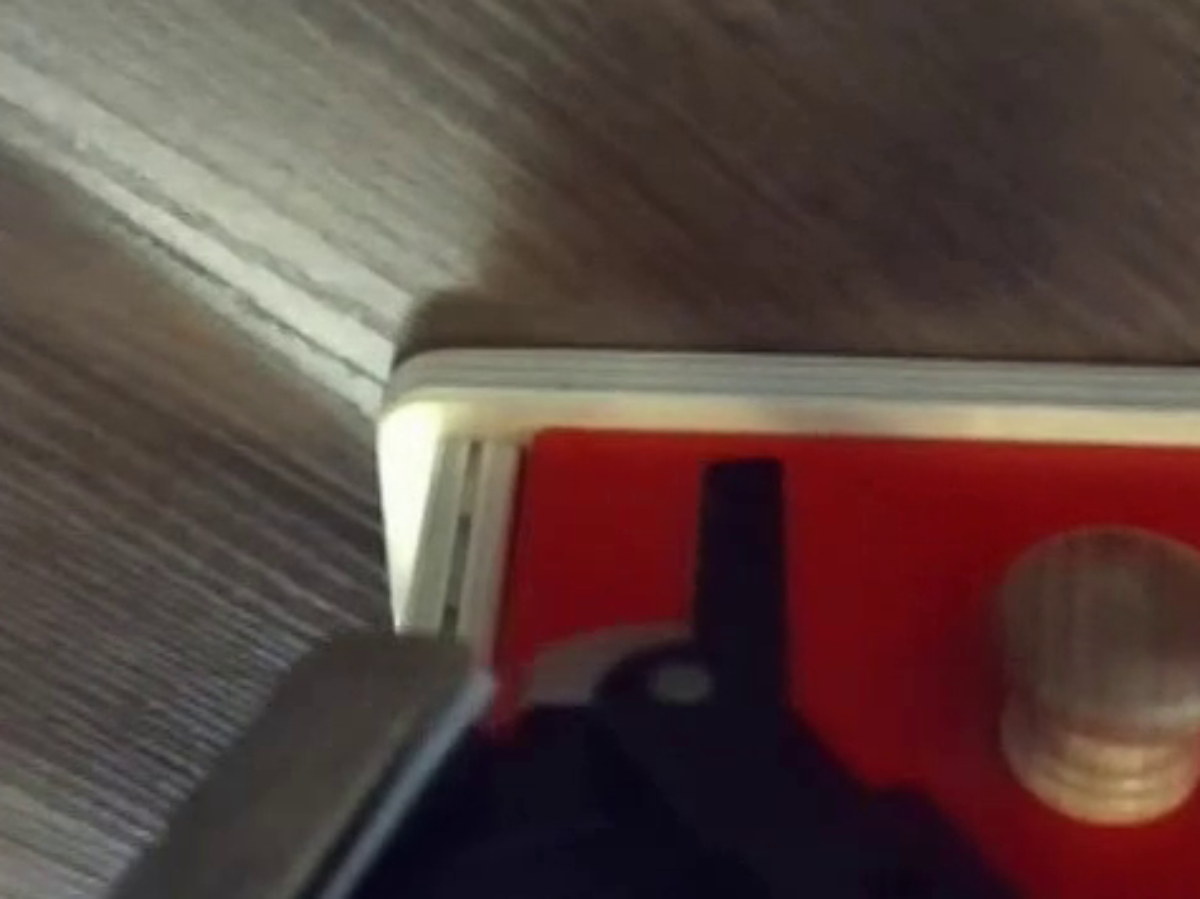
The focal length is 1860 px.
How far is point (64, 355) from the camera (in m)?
0.220
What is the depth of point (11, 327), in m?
0.217
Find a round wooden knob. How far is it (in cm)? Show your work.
Location: (1127, 657)
Edges: (1125, 528), (1125, 826)
Size in pixels = 826 - 528 = 298 px
Physical size ~ 3.0 cm
Distance from the camera = focal length * physical size / size in pixels = 1860 * 3.0 / 298 = 18.7 cm
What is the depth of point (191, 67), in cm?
19.7
